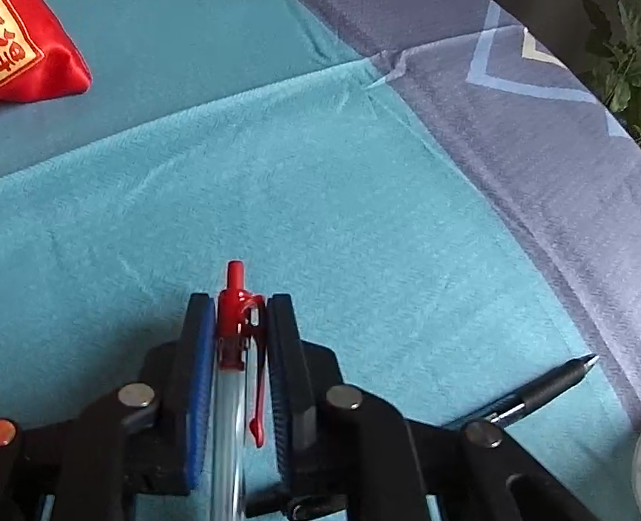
> Would you say pixel (x=33, y=449) is behind pixel (x=232, y=155), depth-wise, from the camera's view? (yes/no)
No.
> Would you say pixel (x=550, y=375) sits under 10 cm away from the camera? (yes/no)
No.
> How far does pixel (x=522, y=226) sit from pixel (x=232, y=155) in centimetres?
Going straight from pixel (x=232, y=155) to pixel (x=522, y=226) covers 12.7 cm.
> How far into the scene is pixel (x=195, y=223), counting from the camera in centimetres?
In camera coordinates, pixel (x=195, y=223) has a depth of 15.7 cm.
> distance from camera to pixel (x=246, y=226) in centimetres?
Relative to the camera, pixel (x=246, y=226) sits at a depth of 16.0 cm.
> Okay, pixel (x=522, y=226) versus pixel (x=92, y=187): which one's closer to the camera?
Comparing pixel (x=522, y=226) and pixel (x=92, y=187), the smaller distance from the camera belongs to pixel (x=92, y=187).
